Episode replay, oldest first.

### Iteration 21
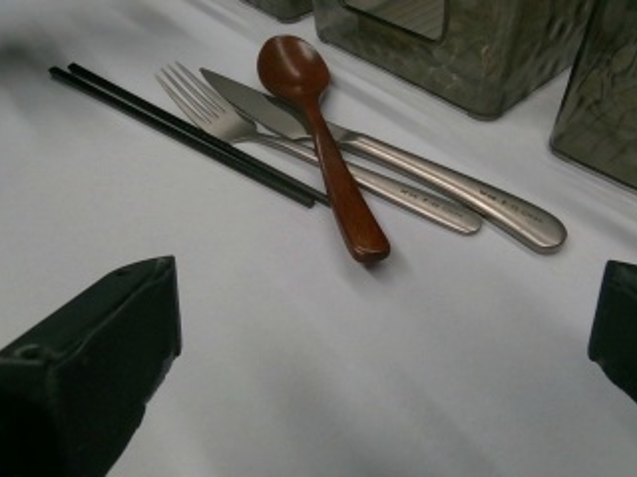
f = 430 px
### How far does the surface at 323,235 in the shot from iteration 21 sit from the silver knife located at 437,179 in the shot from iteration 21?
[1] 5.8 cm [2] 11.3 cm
1


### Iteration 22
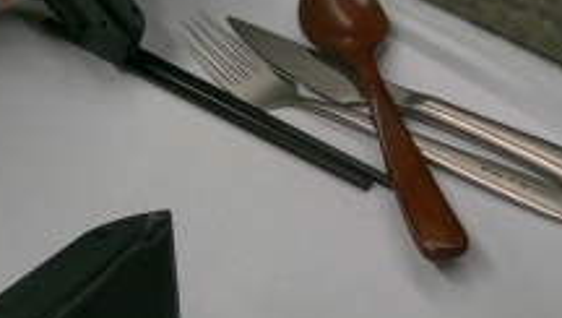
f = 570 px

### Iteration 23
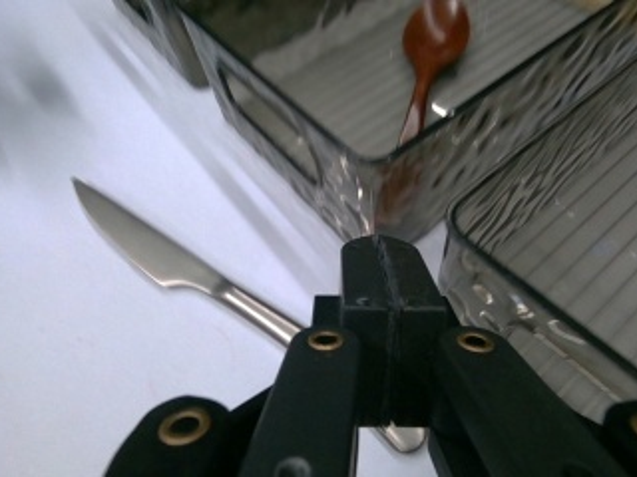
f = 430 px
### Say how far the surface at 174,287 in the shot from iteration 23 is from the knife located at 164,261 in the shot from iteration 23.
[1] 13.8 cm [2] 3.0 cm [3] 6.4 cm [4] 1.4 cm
4

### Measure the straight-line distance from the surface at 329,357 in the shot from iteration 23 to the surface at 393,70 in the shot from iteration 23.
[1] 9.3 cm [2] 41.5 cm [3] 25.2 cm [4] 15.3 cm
3

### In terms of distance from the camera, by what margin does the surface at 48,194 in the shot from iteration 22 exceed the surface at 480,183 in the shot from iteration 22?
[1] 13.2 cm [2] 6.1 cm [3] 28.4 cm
2

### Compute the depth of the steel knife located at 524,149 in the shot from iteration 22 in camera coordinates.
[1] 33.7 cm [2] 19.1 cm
2

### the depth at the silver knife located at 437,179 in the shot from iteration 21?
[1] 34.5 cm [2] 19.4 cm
2

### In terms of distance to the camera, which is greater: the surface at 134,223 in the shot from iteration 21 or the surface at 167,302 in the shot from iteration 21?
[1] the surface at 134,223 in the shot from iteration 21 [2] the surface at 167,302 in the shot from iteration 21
1

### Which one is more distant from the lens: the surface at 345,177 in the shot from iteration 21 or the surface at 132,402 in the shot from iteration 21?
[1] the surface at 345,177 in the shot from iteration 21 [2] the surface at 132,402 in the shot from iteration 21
1

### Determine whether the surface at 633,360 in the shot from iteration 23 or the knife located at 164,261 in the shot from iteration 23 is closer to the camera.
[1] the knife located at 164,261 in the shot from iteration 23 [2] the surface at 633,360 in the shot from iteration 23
2

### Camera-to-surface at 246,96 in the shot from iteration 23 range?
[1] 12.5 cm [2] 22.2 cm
2

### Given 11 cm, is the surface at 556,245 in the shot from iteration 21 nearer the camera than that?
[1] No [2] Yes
1

